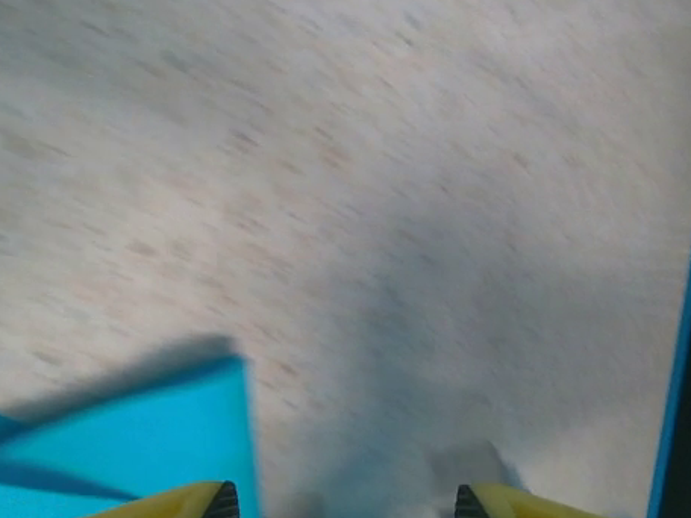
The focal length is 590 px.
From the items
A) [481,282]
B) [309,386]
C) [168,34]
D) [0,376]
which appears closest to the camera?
[0,376]

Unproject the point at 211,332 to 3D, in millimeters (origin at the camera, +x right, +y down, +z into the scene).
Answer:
(-41, 23, 179)

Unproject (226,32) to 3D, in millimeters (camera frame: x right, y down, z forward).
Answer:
(-34, -65, 174)

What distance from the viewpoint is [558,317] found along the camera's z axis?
0.373 metres

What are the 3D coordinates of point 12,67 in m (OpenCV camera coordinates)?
(-0.075, -0.043, 0.133)

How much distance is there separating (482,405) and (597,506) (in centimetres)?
25.2

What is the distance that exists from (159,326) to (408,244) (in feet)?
0.384

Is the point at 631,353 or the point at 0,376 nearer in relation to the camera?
the point at 0,376

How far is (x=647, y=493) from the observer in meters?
0.596

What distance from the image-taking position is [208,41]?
0.556 ft

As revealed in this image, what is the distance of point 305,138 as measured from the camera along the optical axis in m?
0.200

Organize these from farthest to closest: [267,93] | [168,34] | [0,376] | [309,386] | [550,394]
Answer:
1. [550,394]
2. [309,386]
3. [267,93]
4. [168,34]
5. [0,376]

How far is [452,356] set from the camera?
11.17 inches

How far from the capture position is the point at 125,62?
0.152m

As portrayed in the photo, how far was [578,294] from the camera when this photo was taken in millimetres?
393

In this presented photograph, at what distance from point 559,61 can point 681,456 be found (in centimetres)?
51.3

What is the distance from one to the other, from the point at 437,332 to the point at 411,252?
45mm

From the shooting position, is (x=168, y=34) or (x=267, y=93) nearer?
(x=168, y=34)

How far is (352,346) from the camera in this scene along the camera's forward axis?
228 mm

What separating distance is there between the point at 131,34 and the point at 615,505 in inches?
21.63

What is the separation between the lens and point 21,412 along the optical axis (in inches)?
5.50

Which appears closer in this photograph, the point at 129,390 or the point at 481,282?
the point at 129,390

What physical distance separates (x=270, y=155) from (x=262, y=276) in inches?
1.53
